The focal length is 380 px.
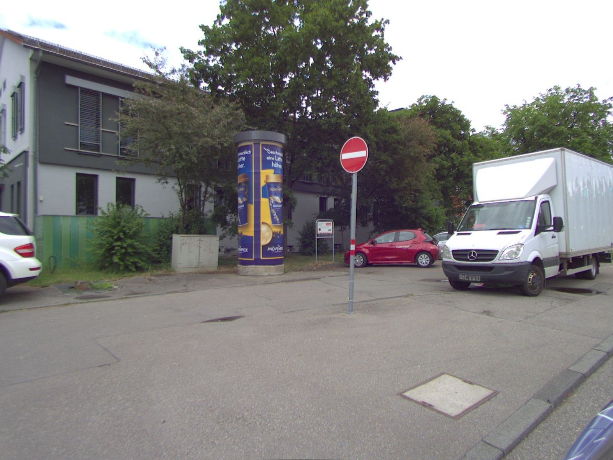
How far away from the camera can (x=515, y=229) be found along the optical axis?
848 cm

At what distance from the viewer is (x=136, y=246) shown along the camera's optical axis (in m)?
11.6

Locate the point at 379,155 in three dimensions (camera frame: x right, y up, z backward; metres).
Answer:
(3.45, 3.41, -17.95)

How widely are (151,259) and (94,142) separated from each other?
553 cm

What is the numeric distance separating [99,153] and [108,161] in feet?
1.40

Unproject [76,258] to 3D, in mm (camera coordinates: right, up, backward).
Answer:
(-7502, -903, -12354)

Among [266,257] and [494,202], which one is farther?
[266,257]

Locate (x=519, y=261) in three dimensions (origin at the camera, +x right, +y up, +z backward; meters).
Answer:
(4.48, -0.64, -8.03)

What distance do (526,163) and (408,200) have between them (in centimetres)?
902

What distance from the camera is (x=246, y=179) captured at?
11.3 m

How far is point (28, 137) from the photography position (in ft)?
45.4

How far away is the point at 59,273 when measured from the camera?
10.9 metres

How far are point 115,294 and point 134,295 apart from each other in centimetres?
47

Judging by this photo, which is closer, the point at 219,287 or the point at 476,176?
the point at 219,287

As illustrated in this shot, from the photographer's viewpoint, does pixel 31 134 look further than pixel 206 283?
Yes

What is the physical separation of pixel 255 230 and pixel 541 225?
727cm

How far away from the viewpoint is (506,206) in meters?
10.3

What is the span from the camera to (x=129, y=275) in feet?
35.9

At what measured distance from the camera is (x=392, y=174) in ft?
61.5

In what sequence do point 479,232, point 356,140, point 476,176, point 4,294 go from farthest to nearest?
1. point 476,176
2. point 479,232
3. point 4,294
4. point 356,140

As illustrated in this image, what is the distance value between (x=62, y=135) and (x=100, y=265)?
6.06m

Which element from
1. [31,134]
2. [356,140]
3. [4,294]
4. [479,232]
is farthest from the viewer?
[31,134]

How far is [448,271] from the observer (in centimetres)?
915
